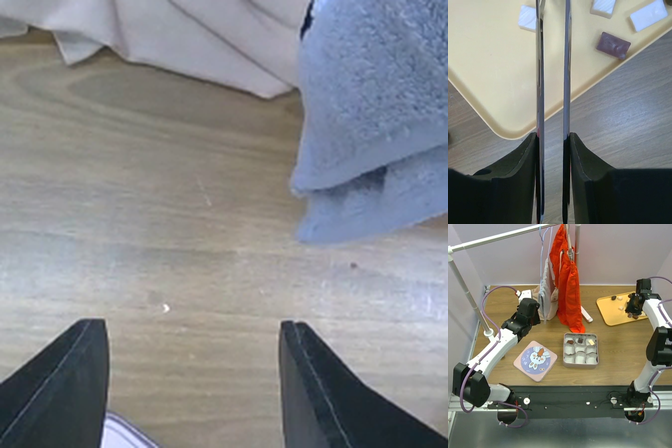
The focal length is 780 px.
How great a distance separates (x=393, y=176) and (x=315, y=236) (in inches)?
2.68

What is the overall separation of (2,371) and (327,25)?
21.6cm

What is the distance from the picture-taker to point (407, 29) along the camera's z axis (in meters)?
0.128

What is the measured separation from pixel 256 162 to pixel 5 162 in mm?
108

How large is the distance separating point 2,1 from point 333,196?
156 mm

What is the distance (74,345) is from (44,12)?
22.5 centimetres

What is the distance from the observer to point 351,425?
0.092 meters

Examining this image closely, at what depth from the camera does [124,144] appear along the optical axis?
0.340 meters

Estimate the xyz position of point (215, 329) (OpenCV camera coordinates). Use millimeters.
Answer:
(-3, 46, 336)

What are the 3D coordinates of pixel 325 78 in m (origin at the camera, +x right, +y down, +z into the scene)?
(0.024, -0.034, 0.183)

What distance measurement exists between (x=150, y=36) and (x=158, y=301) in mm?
114

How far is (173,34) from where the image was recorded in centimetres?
33.9

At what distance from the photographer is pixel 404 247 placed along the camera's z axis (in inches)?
13.79

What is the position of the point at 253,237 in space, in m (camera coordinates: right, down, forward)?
(0.013, 0.006, 0.342)

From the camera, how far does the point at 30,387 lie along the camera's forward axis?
0.107 m

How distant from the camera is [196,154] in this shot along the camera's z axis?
344 millimetres

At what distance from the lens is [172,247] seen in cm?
33.7

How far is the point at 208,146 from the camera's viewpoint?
34.5cm
